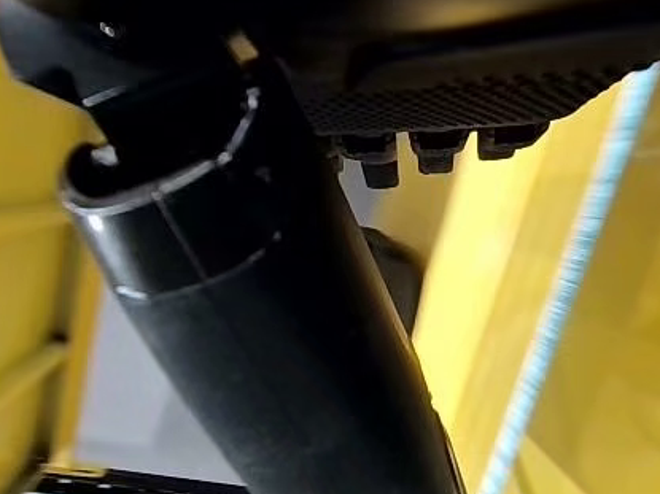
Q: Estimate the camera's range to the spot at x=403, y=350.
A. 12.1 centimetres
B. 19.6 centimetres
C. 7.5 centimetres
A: C
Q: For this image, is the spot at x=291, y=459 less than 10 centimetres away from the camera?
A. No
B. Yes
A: B
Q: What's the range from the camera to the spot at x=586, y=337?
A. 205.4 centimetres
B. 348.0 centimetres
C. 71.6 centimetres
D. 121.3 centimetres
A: C
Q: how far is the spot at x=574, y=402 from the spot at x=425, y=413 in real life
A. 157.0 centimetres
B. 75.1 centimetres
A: B
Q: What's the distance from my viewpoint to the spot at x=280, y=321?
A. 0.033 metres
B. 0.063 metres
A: B
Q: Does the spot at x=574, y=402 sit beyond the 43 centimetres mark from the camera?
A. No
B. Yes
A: B
